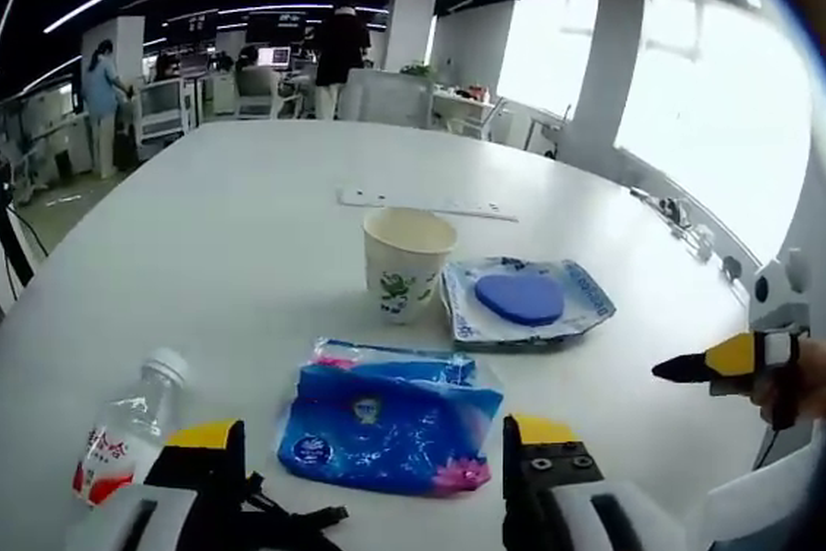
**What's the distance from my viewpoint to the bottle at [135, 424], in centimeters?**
11.1

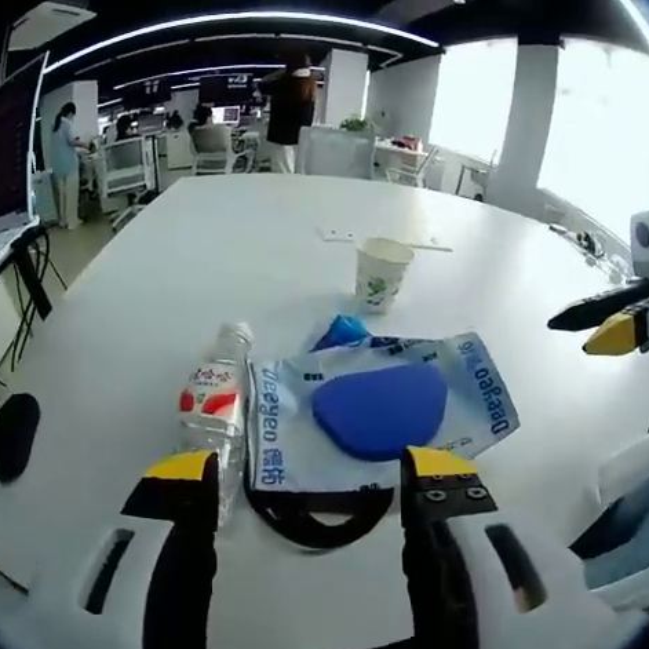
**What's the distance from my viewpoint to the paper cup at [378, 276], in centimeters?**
33.2

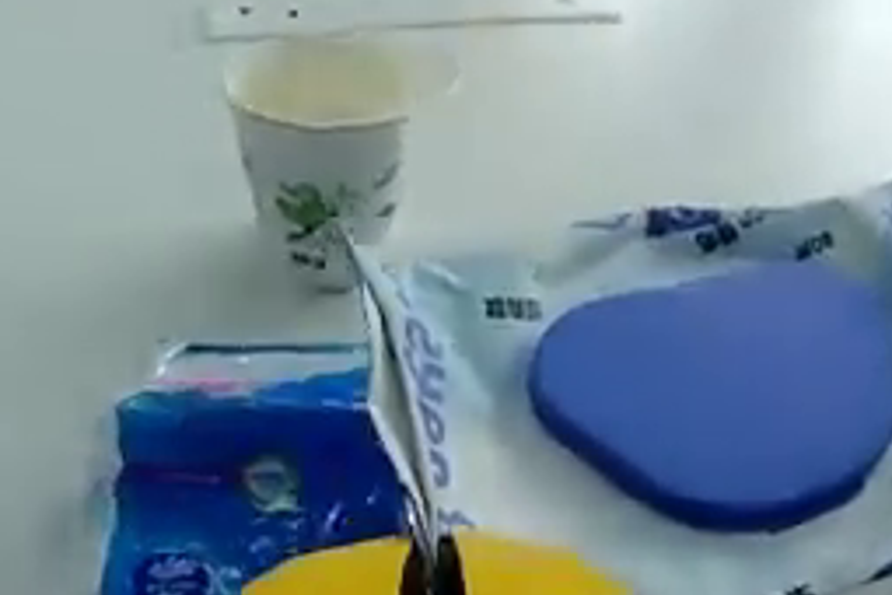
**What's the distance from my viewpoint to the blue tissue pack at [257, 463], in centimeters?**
20.0

